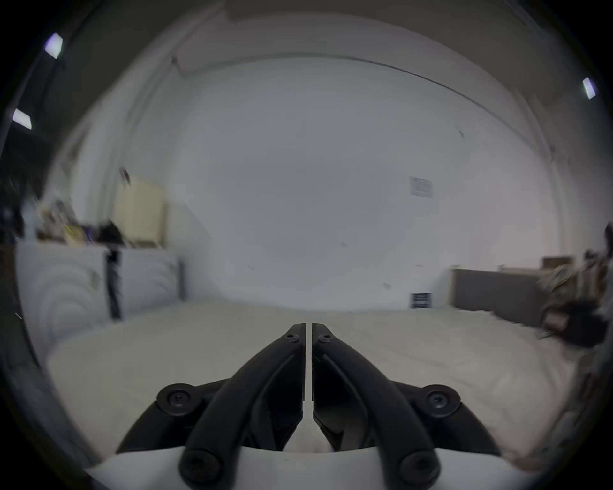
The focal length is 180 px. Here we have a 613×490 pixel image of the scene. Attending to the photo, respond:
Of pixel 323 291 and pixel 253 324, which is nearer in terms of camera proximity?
pixel 253 324

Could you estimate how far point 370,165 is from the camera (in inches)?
50.52

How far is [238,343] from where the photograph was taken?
2.093ft

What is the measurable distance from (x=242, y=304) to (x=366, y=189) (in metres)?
1.239

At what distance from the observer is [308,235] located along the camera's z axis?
1.268 metres

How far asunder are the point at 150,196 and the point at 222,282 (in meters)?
0.893

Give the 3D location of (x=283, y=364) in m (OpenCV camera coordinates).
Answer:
(-0.010, 0.051, 0.066)

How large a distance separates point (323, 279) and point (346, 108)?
58.72 inches

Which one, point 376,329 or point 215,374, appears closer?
point 215,374

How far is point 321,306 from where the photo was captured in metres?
1.230

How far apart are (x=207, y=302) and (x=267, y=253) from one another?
56.6 cm

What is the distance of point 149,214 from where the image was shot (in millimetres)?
1033

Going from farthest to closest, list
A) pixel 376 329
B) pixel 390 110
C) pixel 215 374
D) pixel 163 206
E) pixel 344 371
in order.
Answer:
pixel 390 110
pixel 163 206
pixel 376 329
pixel 215 374
pixel 344 371

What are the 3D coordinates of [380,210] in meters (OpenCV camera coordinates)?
(0.541, -0.264, 1.262)

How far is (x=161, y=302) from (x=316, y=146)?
1.613 m

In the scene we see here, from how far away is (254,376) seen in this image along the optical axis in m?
0.056

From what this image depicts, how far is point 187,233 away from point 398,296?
1747mm

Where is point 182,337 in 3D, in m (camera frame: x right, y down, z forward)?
(-0.515, 0.380, 0.576)

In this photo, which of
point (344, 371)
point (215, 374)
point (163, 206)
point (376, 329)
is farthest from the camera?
point (163, 206)

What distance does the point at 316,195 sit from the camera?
50.40 inches

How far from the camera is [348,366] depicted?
6.2cm

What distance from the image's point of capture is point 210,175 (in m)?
1.323

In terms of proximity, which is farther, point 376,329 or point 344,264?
point 344,264
